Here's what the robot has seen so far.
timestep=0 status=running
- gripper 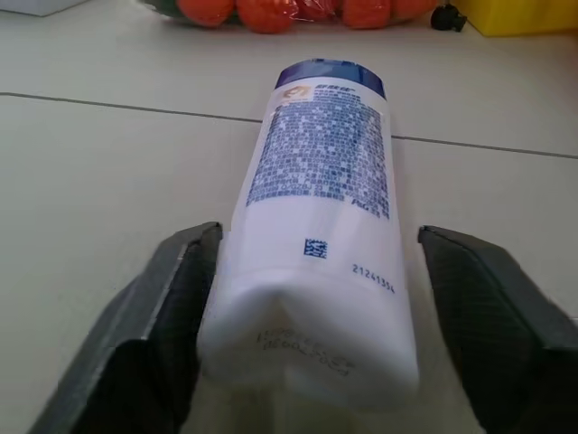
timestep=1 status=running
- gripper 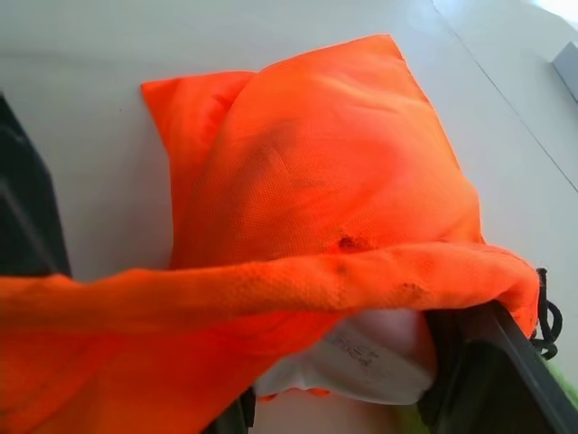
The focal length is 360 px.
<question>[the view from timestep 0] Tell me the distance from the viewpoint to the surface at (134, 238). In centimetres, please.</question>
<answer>11.2 centimetres or so.</answer>
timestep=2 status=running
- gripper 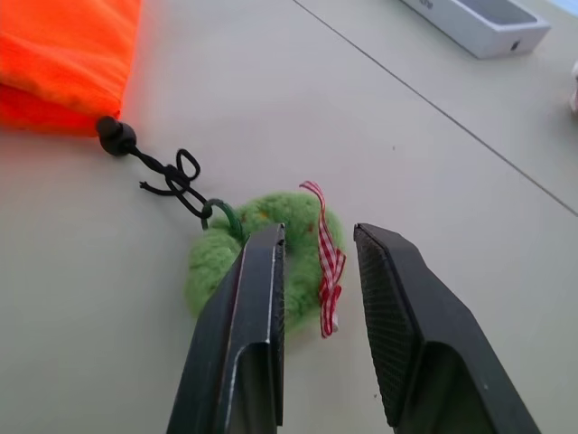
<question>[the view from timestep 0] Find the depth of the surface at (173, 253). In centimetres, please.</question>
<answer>Its depth is about 7.6 centimetres.</answer>
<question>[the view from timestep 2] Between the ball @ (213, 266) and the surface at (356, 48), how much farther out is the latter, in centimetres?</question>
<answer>I'd say 17.4 centimetres.</answer>
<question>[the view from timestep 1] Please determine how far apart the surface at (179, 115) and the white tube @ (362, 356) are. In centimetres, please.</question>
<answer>About 12.4 centimetres, straight-line.</answer>
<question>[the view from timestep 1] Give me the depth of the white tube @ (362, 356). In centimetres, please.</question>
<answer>I'd estimate 6.9 centimetres.</answer>
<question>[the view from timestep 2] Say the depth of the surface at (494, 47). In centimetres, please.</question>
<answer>Looks like 33.3 centimetres.</answer>
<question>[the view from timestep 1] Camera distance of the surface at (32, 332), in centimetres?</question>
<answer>Roughly 5.6 centimetres from the viewpoint.</answer>
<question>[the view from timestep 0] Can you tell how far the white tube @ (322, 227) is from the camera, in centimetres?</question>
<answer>It's roughly 7.7 centimetres from the lens.</answer>
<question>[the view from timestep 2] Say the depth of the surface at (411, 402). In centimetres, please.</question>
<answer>It's about 6.5 centimetres away.</answer>
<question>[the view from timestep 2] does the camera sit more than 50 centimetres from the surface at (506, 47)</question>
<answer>No</answer>
